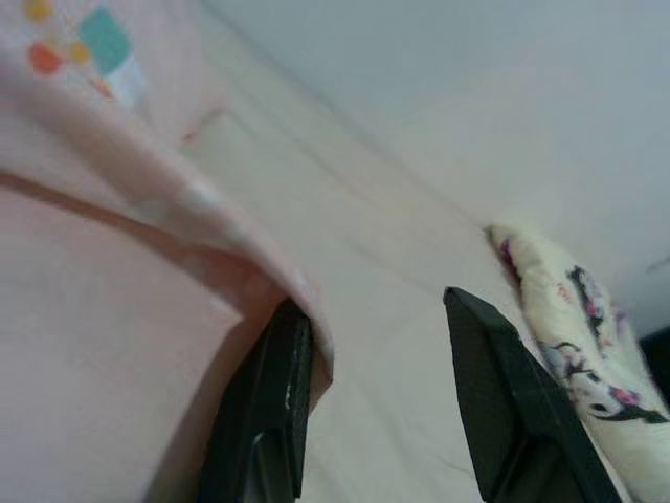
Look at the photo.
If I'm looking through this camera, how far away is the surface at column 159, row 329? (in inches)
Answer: ~3.7 in
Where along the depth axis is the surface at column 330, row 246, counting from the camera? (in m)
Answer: ~0.487 m
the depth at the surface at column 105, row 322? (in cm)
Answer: ~8.9 cm
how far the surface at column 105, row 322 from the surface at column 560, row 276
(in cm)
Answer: ~95.8 cm
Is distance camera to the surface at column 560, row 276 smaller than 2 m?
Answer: Yes
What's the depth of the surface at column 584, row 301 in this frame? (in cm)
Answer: ~94.0 cm
